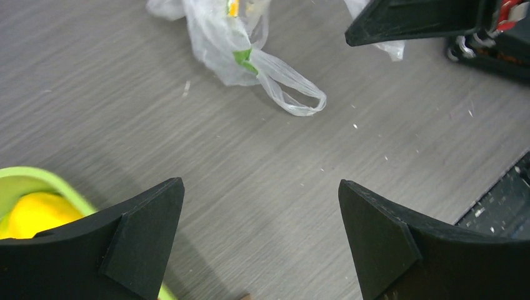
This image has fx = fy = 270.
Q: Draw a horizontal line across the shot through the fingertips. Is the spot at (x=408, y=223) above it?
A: No.
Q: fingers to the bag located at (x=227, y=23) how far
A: The gap between the jaw tips and the bag located at (x=227, y=23) is about 196 mm.
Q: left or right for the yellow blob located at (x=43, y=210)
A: To bring the tool in line with the yellow blob located at (x=43, y=210), nudge it left.
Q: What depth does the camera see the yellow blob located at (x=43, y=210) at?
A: The depth of the yellow blob located at (x=43, y=210) is 272 mm.
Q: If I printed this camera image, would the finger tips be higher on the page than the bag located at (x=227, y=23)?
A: No.
